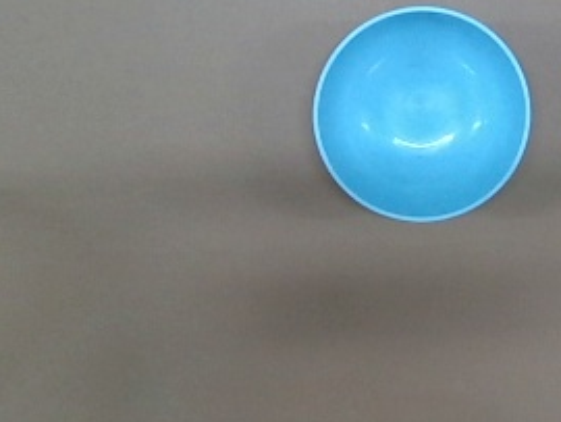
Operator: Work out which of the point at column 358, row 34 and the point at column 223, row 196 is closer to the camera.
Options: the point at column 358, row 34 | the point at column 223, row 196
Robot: the point at column 358, row 34
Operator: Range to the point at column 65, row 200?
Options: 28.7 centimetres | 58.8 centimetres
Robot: 58.8 centimetres
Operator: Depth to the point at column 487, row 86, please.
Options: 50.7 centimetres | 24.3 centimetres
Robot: 50.7 centimetres
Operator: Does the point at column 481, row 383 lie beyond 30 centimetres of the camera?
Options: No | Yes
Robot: Yes
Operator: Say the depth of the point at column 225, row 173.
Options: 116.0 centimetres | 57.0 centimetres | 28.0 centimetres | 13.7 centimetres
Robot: 57.0 centimetres
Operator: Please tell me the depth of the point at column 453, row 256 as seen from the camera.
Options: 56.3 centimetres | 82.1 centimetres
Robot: 56.3 centimetres
